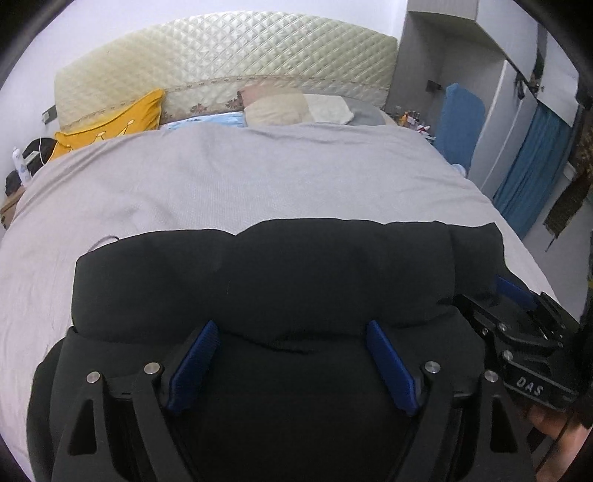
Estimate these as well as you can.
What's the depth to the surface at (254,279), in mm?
118 mm
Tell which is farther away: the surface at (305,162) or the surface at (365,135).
The surface at (365,135)
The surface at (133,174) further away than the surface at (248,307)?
Yes
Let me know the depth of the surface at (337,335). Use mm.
117 mm
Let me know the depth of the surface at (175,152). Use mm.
488 mm
